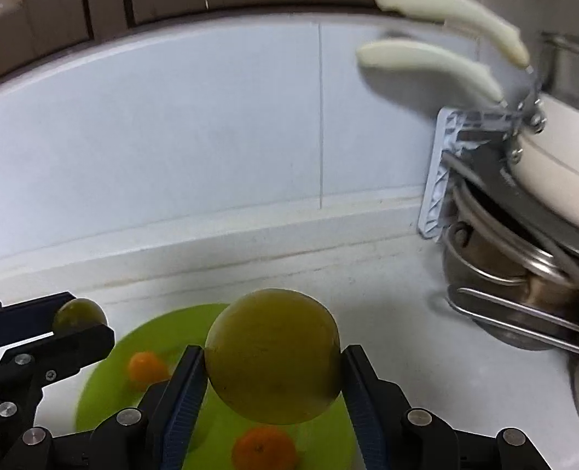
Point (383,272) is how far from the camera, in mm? 361 mm
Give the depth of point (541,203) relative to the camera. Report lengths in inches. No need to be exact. 9 in
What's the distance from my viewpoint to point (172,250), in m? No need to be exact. 0.35 m
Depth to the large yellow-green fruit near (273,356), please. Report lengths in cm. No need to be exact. 9 cm
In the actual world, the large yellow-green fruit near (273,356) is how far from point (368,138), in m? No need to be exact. 0.29 m
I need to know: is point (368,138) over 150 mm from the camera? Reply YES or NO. YES
